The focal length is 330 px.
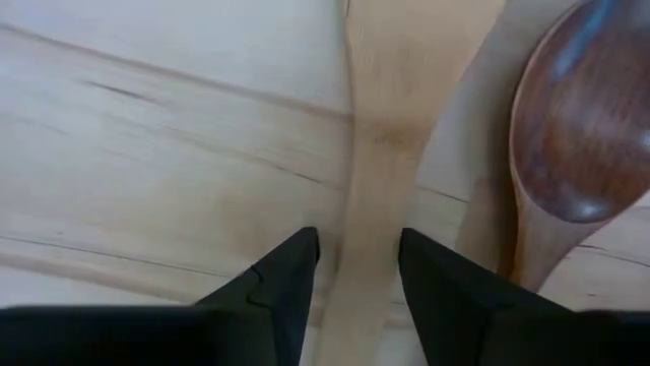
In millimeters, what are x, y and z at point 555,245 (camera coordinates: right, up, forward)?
(67, -18, 96)

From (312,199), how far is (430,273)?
40 millimetres

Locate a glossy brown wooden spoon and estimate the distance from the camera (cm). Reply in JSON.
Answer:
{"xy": [579, 132], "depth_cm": 8.7}

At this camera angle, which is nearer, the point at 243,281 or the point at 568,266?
the point at 243,281

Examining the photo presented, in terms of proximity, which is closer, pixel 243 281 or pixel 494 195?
pixel 243 281

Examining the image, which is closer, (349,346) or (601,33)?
(601,33)

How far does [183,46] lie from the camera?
8.9 cm

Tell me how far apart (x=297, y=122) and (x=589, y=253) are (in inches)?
4.15

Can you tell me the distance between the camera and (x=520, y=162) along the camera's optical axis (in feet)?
0.29

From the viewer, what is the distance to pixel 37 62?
0.09m

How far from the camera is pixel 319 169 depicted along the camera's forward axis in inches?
3.82

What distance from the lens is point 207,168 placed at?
95mm

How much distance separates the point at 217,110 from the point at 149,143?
0.02 metres

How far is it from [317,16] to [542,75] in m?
0.06

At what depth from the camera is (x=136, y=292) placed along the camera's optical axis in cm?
10.0

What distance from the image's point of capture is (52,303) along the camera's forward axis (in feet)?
0.32

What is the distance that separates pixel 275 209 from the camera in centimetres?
9.8

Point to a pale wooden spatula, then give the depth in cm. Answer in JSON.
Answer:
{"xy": [381, 162], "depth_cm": 9.5}

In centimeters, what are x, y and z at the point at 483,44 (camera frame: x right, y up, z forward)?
(4.5, 4.0, 9.3)
